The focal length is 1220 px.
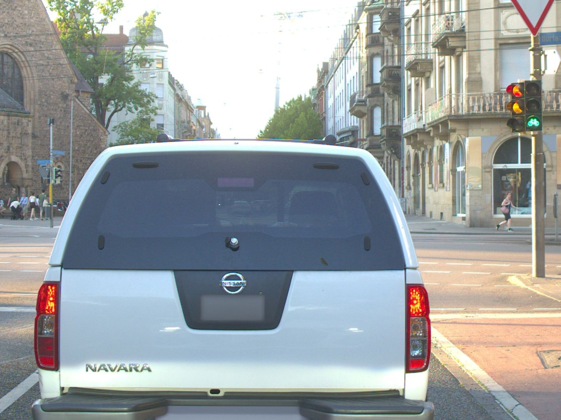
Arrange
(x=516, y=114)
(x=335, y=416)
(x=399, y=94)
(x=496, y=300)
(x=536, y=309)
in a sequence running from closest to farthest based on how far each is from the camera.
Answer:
(x=335, y=416) < (x=536, y=309) < (x=496, y=300) < (x=516, y=114) < (x=399, y=94)

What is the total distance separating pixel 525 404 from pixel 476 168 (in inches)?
1716

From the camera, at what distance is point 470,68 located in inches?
2155

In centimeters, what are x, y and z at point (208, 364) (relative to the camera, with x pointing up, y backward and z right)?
(-66, -528, -31)

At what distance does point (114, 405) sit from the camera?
529 centimetres

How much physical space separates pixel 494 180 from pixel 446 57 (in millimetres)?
12018

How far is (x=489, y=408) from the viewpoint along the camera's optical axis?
28.8 feet

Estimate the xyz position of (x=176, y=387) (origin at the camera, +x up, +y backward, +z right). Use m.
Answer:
(-0.76, -5.25, -0.45)

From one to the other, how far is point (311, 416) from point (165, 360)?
0.67 m

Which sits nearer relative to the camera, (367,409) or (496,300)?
(367,409)

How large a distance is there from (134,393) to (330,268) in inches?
39.6

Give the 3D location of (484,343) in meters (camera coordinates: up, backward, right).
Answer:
(-1.31, -12.06, 2.01)

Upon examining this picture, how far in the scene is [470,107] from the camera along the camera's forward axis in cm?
5470

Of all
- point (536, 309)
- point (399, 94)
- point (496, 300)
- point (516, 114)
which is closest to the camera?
point (536, 309)

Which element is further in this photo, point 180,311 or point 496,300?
point 496,300

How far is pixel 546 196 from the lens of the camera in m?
50.8

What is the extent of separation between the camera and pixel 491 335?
1251 centimetres

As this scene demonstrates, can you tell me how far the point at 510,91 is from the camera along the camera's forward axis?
165 ft

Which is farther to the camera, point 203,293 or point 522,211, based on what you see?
point 522,211

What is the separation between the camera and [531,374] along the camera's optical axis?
10.1 meters

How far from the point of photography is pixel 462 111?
56.0m

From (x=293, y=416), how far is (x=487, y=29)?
4729 centimetres

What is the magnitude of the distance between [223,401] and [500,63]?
154ft
